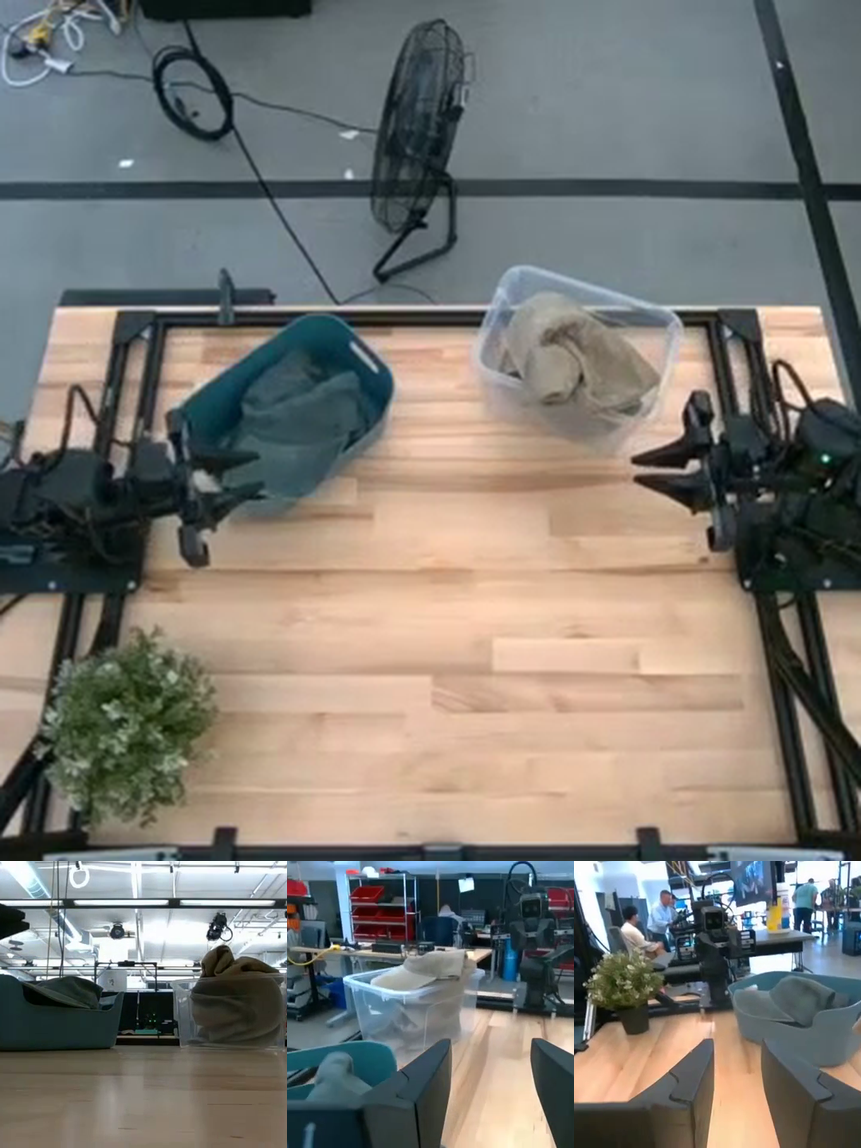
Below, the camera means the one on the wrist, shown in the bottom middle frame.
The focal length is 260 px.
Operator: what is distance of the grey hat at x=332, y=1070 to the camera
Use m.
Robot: About 0.220 m.
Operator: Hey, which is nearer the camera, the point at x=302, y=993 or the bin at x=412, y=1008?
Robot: The bin at x=412, y=1008.
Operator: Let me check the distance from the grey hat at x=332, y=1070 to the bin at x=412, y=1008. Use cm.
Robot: About 22.4 cm.
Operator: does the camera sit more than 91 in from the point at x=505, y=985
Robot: Yes.
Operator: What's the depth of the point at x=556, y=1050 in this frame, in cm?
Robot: About 8.4 cm.
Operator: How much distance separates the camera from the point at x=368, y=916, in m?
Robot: About 4.775 m.
